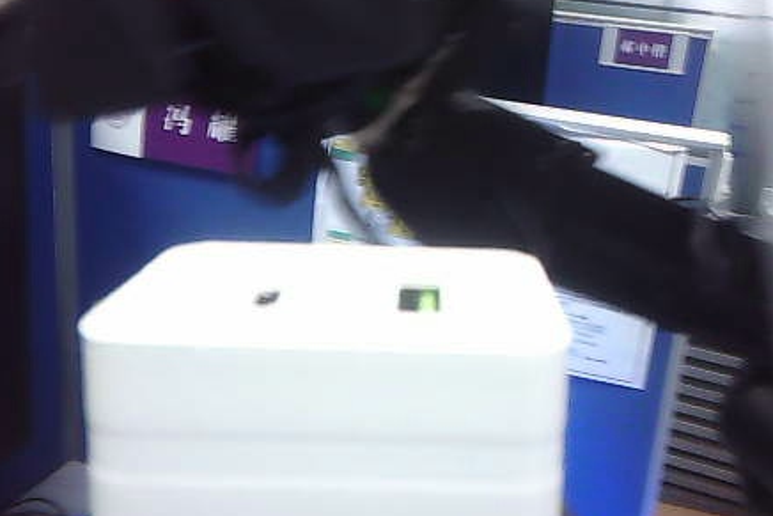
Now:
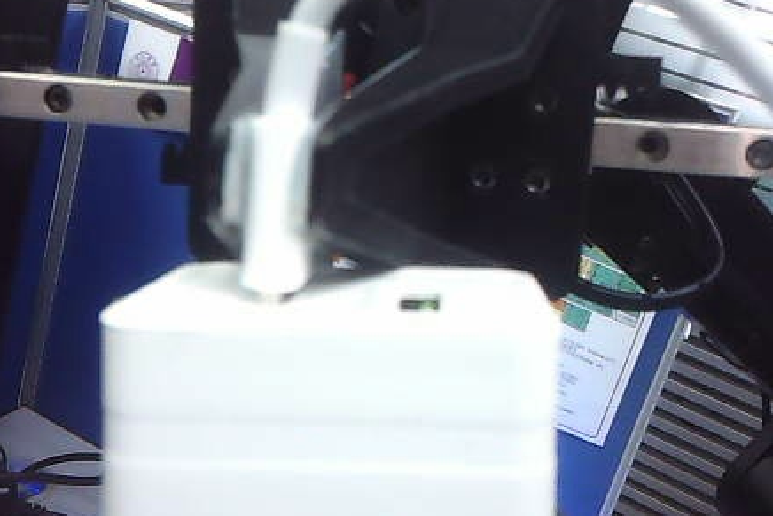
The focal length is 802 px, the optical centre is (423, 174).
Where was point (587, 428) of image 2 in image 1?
[623, 374]
